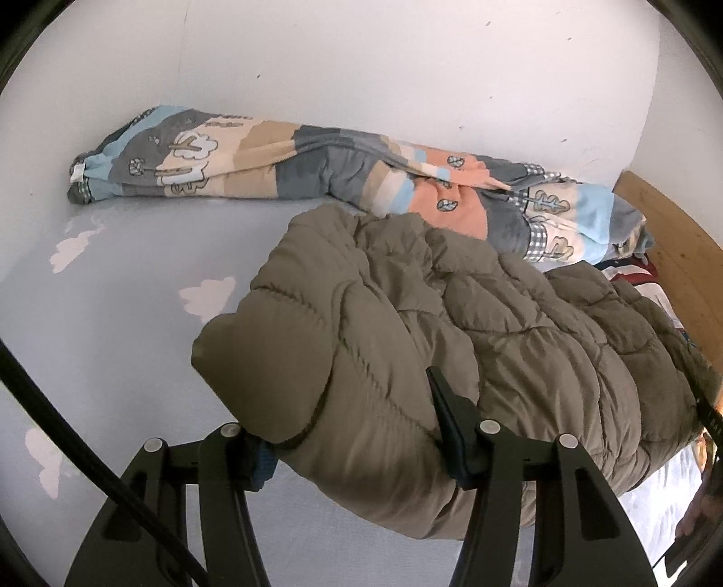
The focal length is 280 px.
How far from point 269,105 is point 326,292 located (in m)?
1.00

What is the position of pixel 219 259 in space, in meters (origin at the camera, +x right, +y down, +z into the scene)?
(-0.209, -0.063, 0.377)

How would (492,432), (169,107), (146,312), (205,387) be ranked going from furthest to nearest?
(169,107)
(146,312)
(205,387)
(492,432)

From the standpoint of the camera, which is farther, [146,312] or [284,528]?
[146,312]

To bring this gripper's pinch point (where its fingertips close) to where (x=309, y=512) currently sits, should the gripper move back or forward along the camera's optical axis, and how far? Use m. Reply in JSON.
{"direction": "forward", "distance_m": 0.049}

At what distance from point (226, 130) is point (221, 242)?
0.37 m

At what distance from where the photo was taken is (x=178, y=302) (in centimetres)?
30.3

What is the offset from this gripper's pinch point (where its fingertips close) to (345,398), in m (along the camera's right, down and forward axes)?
(-0.004, -0.002, -0.042)

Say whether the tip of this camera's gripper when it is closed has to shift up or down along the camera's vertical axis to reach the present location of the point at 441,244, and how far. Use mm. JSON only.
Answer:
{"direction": "up", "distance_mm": 81}

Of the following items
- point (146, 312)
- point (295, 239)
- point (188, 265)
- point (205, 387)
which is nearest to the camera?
point (295, 239)

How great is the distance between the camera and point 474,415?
0.262 feet

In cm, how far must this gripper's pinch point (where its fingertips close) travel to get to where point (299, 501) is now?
15.2

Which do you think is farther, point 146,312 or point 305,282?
point 146,312

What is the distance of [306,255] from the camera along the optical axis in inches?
4.55

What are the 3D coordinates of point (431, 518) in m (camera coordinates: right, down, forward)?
(0.027, 0.082, 0.079)

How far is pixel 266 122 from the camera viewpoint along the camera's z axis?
0.62 metres

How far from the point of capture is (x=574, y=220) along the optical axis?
0.53 meters

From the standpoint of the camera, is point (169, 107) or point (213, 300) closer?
point (213, 300)

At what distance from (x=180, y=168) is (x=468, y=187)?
63.4 cm

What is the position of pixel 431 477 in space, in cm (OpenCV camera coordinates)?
(2.5, 6.2, 8.1)

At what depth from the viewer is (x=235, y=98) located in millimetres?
734

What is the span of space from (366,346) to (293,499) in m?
0.18

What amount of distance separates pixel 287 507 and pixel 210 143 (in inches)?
26.48

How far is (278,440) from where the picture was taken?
76 millimetres

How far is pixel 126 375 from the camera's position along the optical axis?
0.21m

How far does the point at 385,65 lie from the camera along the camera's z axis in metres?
0.67

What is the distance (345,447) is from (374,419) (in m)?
0.01
